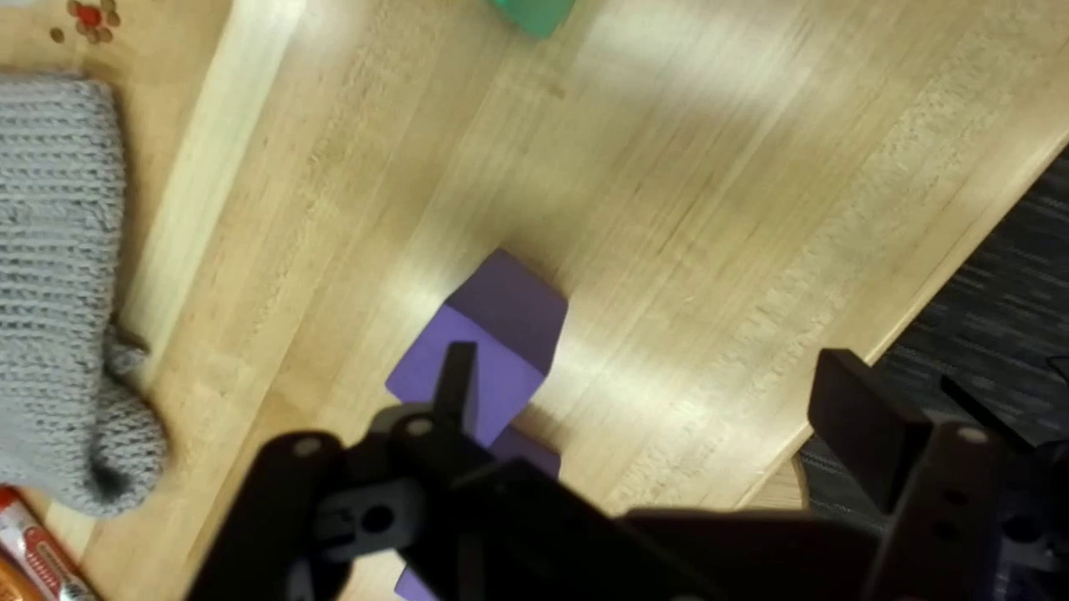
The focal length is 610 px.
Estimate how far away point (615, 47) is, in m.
0.224
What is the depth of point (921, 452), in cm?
11.6
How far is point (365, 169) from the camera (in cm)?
25.2
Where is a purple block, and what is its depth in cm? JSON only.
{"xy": [503, 311], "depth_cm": 19.8}
